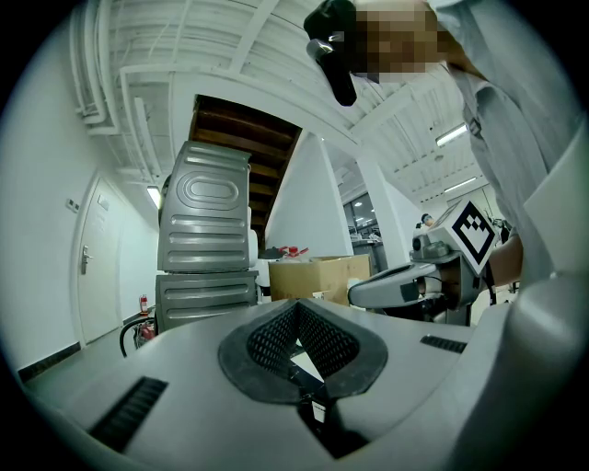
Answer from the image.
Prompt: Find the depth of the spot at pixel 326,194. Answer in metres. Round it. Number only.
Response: 1.47

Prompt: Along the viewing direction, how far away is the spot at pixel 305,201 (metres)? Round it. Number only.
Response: 1.79

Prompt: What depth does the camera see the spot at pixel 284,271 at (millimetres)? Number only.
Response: 899

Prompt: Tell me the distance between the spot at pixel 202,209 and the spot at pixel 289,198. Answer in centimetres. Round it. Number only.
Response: 157

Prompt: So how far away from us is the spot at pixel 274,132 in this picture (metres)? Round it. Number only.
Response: 1.55

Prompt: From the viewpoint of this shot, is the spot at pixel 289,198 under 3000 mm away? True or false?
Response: True.

